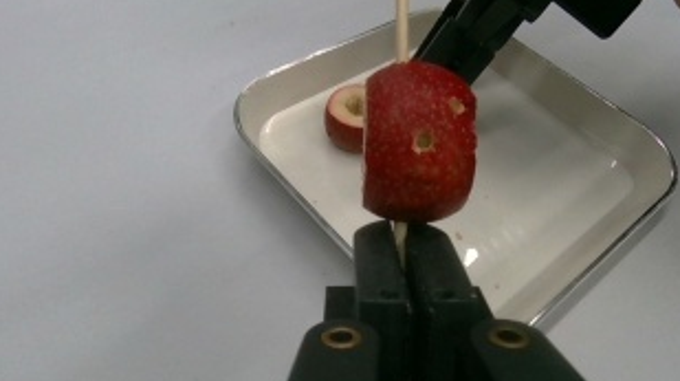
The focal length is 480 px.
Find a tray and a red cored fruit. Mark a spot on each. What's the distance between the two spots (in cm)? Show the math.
Tray: pixel (575, 177), depth ≈ 21.5 cm
Red cored fruit: pixel (421, 135), depth ≈ 8.9 cm
Gap in the image plane ≈ 9.0 cm
Depth gap = 21.5 - 8.9 = 12.6 cm
Total distance = √(gap in the image plane² + depth gap²) = √(9.0² + 12.6²) = 15.5 cm
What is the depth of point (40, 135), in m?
0.206
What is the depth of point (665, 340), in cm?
17.5
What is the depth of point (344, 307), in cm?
8.6
